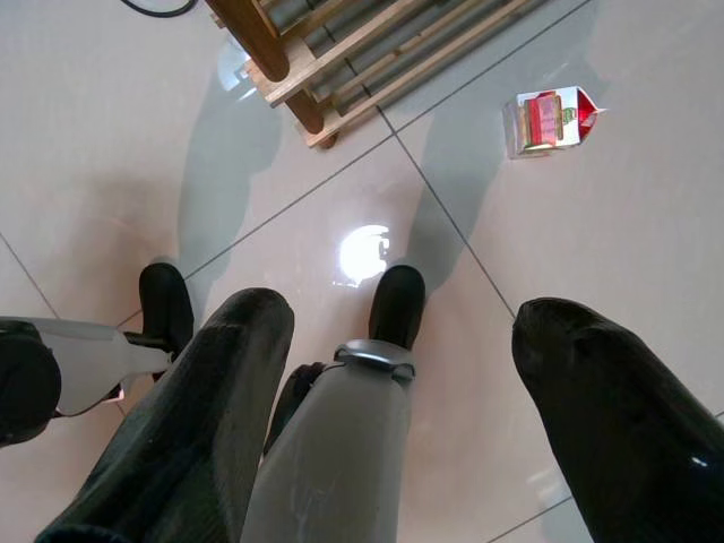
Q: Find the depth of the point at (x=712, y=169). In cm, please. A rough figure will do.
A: Around 58 cm.
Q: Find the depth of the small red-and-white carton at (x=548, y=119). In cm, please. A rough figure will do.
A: Around 55 cm.
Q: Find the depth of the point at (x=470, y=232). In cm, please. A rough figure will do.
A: Around 63 cm.
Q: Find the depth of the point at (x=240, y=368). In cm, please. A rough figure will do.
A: Around 7 cm.
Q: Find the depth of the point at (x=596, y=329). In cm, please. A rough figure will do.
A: Around 8 cm.
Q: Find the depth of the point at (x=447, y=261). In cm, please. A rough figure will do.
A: Around 64 cm.
